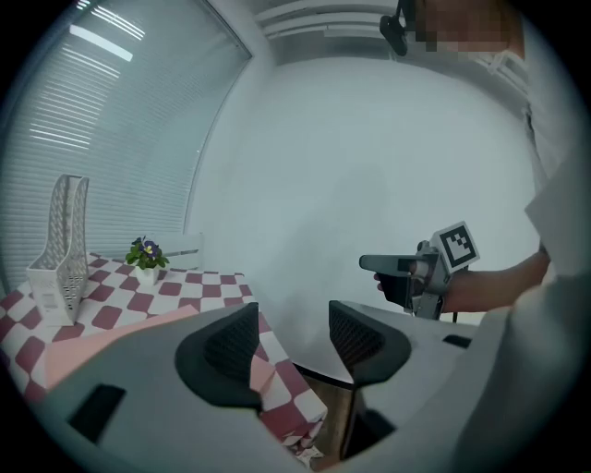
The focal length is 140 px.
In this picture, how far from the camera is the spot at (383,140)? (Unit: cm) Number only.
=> 61.4
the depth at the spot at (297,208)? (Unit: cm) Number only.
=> 77.6
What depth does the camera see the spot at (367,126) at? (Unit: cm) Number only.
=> 64.2
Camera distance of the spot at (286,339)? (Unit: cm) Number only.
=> 76.8
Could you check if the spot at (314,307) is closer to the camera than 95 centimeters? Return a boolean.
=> true
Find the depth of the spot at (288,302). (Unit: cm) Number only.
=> 77.5
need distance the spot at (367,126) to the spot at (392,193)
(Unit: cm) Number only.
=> 44.1
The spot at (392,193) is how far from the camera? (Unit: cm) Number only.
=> 60.6
